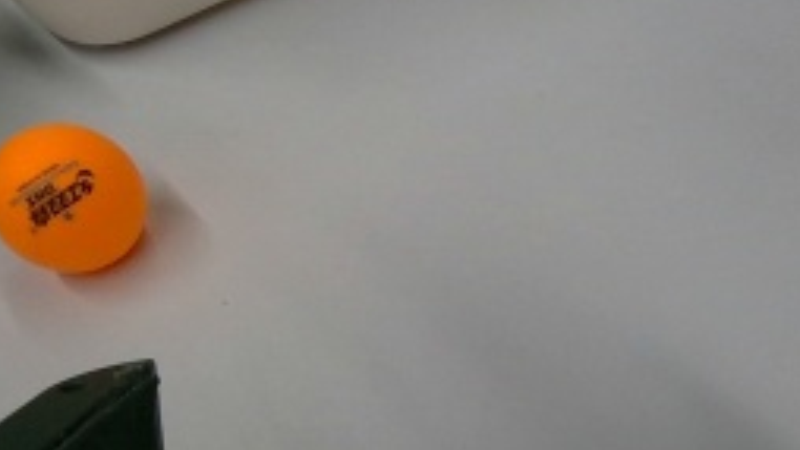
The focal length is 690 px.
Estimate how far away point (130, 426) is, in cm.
6.9
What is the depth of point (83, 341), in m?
0.186
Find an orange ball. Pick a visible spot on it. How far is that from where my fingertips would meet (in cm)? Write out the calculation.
Where the fingertips would meet: at (481, 370), depth ≈ 11.2 cm
Orange ball: at (64, 187), depth ≈ 17.1 cm
Forward = object depth - fingertip depth = 17.1 - 11.2 = 5.9 cm
Right of the fingertips ≈ -10.0 cm
Down from the fingertips ≈ -4.2 cm
Straight-line distance = √(forward² + right² + down²) = √(5.9² + (-10.0)² + (-4.2)²) = 12.3 cm
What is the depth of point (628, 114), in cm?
22.3
